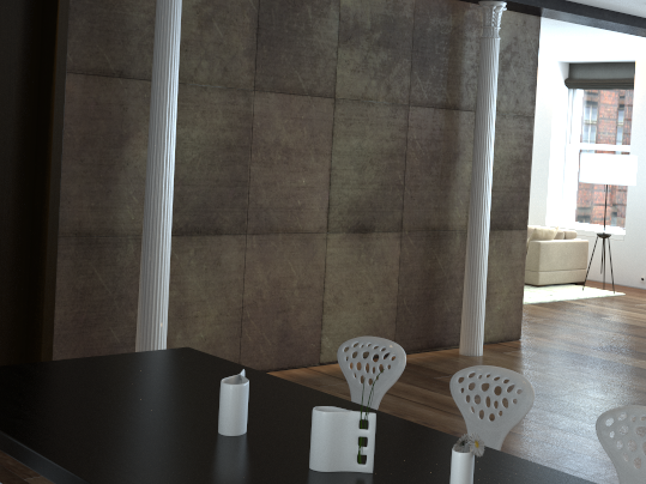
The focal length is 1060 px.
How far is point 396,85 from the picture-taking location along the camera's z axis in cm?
824

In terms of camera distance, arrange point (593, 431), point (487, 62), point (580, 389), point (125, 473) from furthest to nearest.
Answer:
point (487, 62), point (580, 389), point (593, 431), point (125, 473)

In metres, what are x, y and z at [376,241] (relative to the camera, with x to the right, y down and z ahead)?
(0.42, -0.01, 8.29)

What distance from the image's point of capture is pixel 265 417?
3.71 metres

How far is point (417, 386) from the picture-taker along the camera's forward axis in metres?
7.52

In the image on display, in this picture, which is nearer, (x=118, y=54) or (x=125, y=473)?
(x=125, y=473)

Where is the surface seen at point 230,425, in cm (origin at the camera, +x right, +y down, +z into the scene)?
(-29, 58, 347)

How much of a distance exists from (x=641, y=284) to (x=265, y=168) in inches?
299

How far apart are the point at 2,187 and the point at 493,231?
4.19 meters

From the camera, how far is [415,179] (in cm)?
848

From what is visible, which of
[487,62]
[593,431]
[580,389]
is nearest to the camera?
[593,431]

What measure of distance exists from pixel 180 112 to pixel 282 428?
3.89m

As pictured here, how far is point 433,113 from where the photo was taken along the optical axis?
27.9ft

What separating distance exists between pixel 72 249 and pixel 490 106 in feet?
11.7

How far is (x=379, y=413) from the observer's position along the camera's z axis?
382 cm

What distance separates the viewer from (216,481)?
3.03 meters

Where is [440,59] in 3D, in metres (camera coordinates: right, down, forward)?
(0.95, -1.48, 8.51)

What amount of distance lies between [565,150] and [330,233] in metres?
7.79

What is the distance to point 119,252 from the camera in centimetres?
694

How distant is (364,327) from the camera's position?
8.31m

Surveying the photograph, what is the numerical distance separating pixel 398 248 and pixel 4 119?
3205mm

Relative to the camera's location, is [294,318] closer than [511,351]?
Yes
